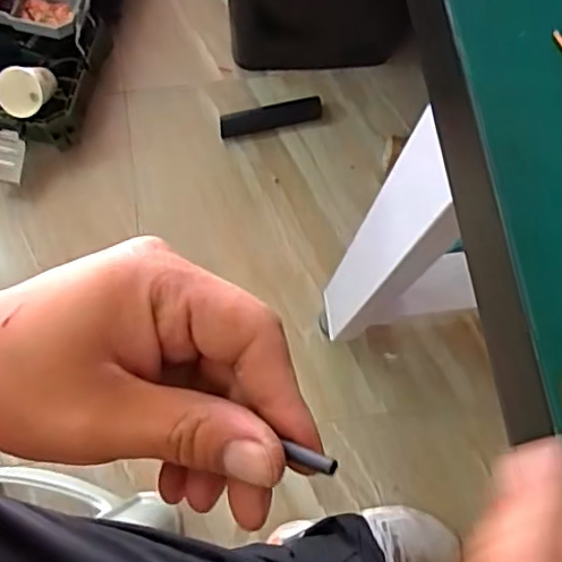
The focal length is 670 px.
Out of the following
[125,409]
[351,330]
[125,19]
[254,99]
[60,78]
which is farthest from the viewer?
[125,19]

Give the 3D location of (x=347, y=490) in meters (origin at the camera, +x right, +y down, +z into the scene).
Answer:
(0.098, 0.317, 1.025)

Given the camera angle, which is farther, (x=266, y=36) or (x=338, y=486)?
(x=266, y=36)

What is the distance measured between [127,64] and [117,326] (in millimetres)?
1144

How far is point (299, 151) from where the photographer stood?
1.14 meters

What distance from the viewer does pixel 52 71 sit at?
105.2cm

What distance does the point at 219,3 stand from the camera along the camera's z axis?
1266mm

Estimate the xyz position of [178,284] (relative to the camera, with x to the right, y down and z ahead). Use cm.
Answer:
(-3.0, 0.1, 19.4)

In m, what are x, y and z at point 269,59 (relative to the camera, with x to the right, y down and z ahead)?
(-0.023, -0.396, 1.193)

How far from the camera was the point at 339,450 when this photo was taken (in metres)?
1.04

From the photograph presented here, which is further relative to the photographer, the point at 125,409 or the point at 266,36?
the point at 266,36

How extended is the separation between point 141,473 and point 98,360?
886 millimetres

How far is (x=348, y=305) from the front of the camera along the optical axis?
906 mm

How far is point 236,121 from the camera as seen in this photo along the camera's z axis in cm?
113.3

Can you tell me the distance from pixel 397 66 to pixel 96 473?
83.8 cm

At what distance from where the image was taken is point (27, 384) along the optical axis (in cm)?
19.2

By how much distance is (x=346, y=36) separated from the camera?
113.5 centimetres

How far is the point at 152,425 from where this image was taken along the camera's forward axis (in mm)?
192

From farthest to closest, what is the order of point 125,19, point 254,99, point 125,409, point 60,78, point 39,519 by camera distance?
point 125,19
point 254,99
point 60,78
point 39,519
point 125,409

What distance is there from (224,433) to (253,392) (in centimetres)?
1.6

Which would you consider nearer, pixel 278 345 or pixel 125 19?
pixel 278 345

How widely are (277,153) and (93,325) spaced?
3.208 feet

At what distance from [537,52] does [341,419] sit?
2.779 ft
